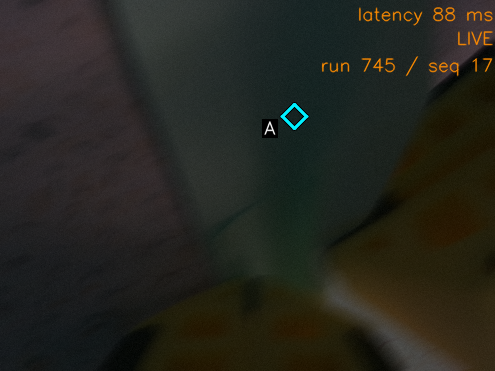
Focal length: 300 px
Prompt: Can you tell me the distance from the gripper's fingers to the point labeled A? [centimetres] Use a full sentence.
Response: The gap between the jaw tips and the point labeled A is about 5.7 cm.

